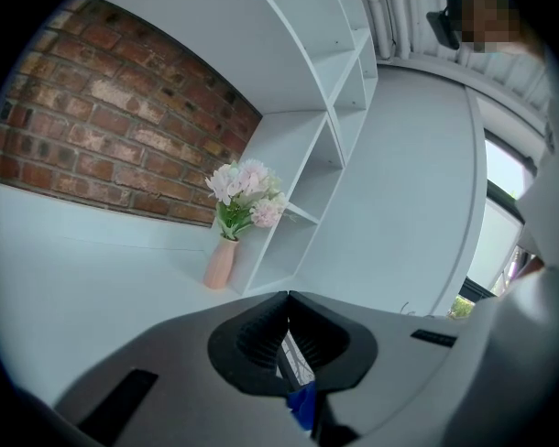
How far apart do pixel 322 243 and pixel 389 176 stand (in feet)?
1.49

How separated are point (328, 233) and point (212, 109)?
61.9 centimetres

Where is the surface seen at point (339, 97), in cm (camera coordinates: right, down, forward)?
(26.8, -58.0, 47.0)

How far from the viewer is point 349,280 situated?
0.52 m

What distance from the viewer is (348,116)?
0.50 metres

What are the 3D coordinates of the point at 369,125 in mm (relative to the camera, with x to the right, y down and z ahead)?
(494, -545, 586)

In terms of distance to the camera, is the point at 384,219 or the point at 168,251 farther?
the point at 384,219

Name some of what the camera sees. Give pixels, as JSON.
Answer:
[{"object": "brick wall", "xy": [101, 124]}, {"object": "blue cloth", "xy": [304, 403]}]

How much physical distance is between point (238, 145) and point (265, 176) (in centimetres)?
33.8

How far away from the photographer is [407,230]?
476 mm

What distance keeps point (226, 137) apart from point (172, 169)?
208 mm

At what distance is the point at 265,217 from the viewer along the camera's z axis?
0.643 ft

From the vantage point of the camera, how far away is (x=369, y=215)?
1.719 ft

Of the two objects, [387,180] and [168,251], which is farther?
[387,180]

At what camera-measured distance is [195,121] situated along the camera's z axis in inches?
12.82

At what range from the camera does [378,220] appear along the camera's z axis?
0.51 meters

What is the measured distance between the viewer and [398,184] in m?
0.51

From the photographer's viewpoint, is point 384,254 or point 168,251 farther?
point 384,254
